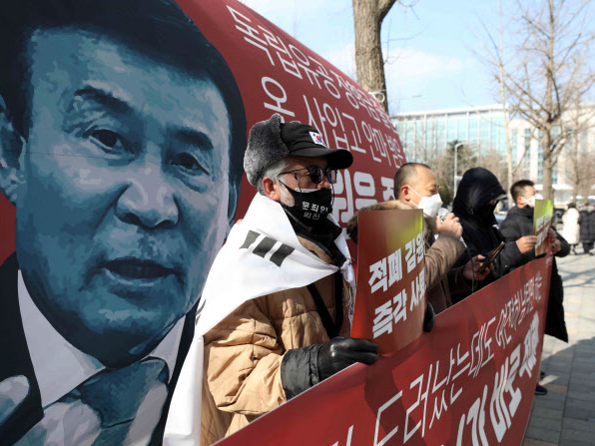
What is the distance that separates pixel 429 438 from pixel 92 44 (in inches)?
72.1

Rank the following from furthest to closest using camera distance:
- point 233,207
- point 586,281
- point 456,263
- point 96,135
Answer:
point 586,281, point 456,263, point 233,207, point 96,135

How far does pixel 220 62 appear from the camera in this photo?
2.51m

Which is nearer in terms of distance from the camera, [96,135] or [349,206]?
[96,135]

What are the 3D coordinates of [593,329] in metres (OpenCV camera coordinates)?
(3.97, 1.43, 6.87)

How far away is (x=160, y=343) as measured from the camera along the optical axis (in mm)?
2032

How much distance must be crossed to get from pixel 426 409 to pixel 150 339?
42.2 inches

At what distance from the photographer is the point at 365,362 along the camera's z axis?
1.32m

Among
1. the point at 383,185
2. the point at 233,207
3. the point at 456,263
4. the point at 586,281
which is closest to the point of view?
the point at 233,207

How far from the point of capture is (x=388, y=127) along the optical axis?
564cm

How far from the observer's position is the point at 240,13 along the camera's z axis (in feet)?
9.99

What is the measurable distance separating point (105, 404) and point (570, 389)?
4505mm

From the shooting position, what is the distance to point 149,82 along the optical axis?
1.99 m

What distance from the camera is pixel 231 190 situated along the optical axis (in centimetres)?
248

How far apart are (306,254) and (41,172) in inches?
34.7

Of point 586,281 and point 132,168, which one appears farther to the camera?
point 586,281

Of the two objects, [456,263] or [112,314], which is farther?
[456,263]

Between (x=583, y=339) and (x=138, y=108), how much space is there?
253 inches

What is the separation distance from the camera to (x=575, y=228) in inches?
563

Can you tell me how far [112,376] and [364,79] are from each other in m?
5.51

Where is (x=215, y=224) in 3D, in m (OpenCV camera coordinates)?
(-0.39, 0.01, 2.34)

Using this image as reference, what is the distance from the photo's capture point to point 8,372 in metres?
1.44

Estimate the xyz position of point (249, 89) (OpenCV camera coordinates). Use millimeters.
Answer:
(-264, -727, 2728)
